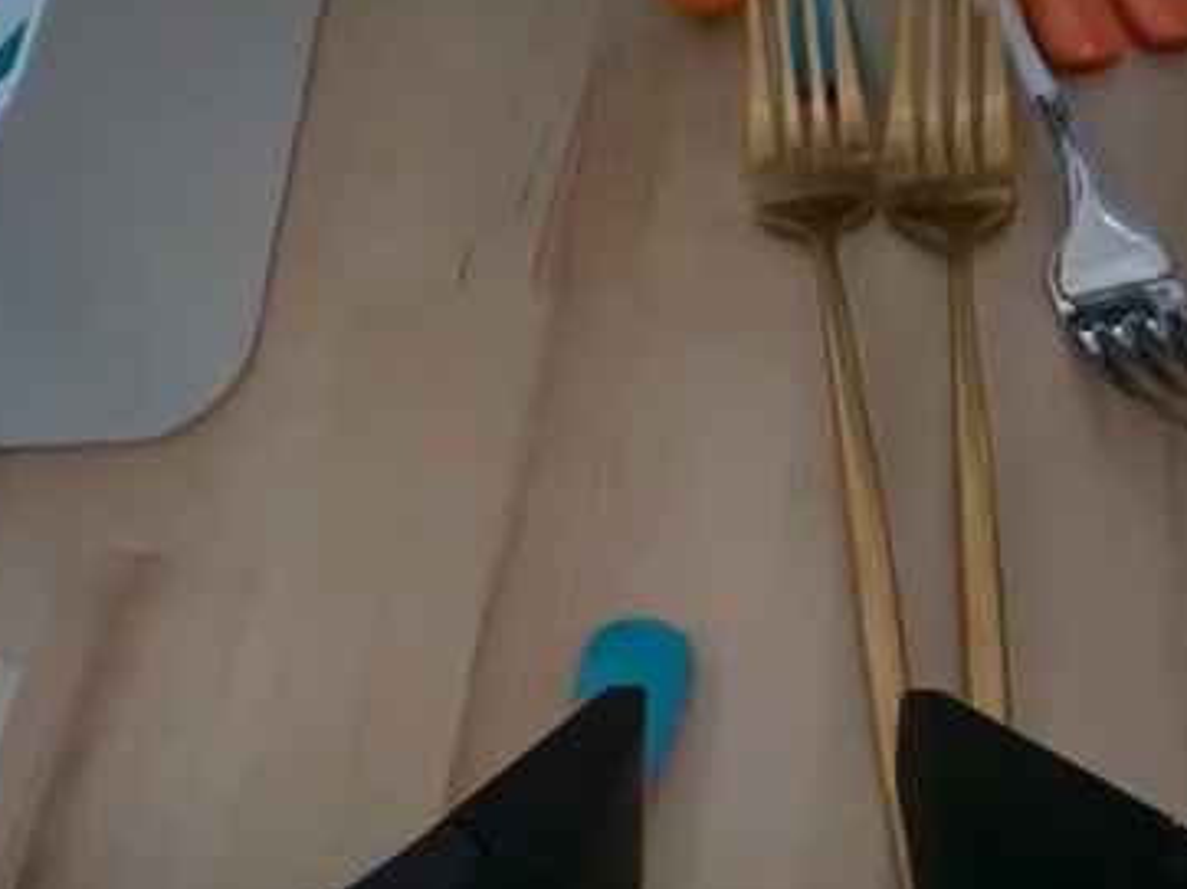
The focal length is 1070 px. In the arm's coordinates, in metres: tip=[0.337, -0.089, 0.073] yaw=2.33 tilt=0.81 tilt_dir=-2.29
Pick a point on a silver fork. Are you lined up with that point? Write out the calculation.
Silver fork: at (1155, 346)
Going straight down, the gripper lands at: (799, 876)
Offset right in the image ≈ 0.074 m
Offset up in the image ≈ 0.097 m
Image right, in the arm's axes = (cos(yaw), sin(yaw)) = (cos(2.33), sin(2.33)) = (-0.688, 0.725)
Image up, in the arm's axes = (-sin(yaw), cos(yaw)) = (-0.725, -0.688)
Move = offset right × image right + offset up × image up = 0.074 × (-0.688, 0.725) + 0.097 × (-0.725, -0.688) = (-0.121, -0.013) m
Target = tip + move = (0.337, -0.089) + (-0.121, -0.013) = (0.216, -0.102) m
Distance to move = √((-0.121)² + (-0.013)²) = 0.122 m
Lined up (within 0.02 m)? 0.122 ≥ 0.02, so no
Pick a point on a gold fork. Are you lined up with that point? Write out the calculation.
Gold fork: at (811, 165)
Going straight down, the gripper lands at: (799, 876)
Offset right in the image ≈ 0.010 m
Offset up in the image ≈ 0.148 m
Image right, in the arm's axes = (cos(yaw), sin(yaw)) = (cos(2.33), sin(2.33)) = (-0.688, 0.725)
Image up, in the arm's axes = (-sin(yaw), cos(yaw)) = (-0.725, -0.688)
Move = offset right × image right + offset up × image up = 0.010 × (-0.688, 0.725) + 0.148 × (-0.725, -0.688) = (-0.114, -0.095) m
Target = tip + move = (0.337, -0.089) + (-0.114, -0.095) = (0.223, -0.184) m
Distance to move = √((-0.114)² + (-0.095)²) = 0.148 m
Lined up (within 0.02 m)? 0.148 ≥ 0.02, so no
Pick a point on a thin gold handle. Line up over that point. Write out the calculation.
Thin gold handle: at (982, 575)
Going straight down, the gripper lands at: (799, 876)
Offset right in the image ≈ 0.035 m
Offset up in the image ≈ 0.051 m
Image right, in the arm's axes = (cos(yaw), sin(yaw)) = (cos(2.33), sin(2.33)) = (-0.688, 0.725)
Image up, in the arm's axes = (-sin(yaw), cos(yaw)) = (-0.725, -0.688)
Move = offset right × image right + offset up × image up = 0.035 × (-0.688, 0.725) + 0.051 × (-0.725, -0.688) = (-0.061, -0.010) m
Target = tip + move = (0.337, -0.089) + (-0.061, -0.010) = (0.276, -0.099) m
Distance to move = √((-0.061)² + (-0.010)²) = 0.062 m
Lined up before moving (within 0.02 m)? 0.062 ≥ 0.02, so no
